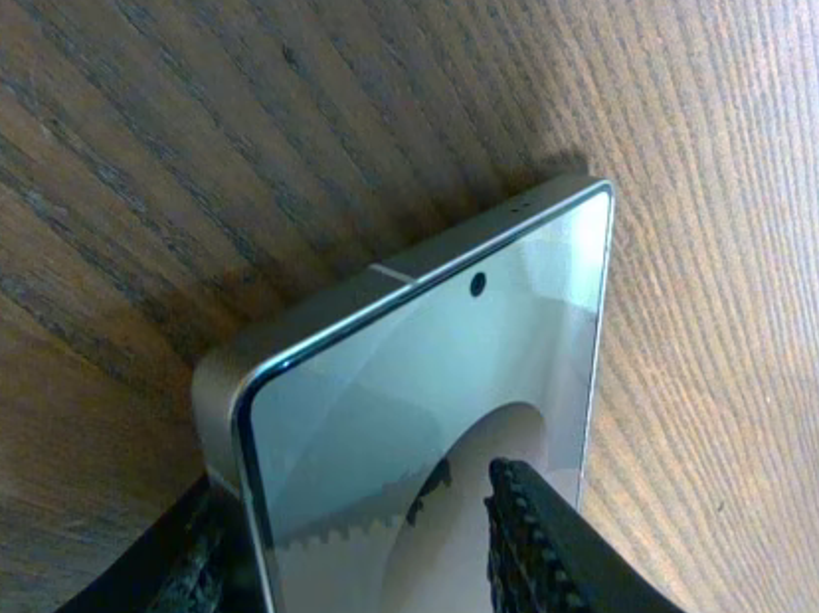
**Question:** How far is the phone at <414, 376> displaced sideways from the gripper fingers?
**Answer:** Right by 0.5 centimeters.

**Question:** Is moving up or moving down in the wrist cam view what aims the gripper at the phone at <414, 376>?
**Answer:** Up.

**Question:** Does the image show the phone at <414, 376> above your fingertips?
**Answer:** Yes.

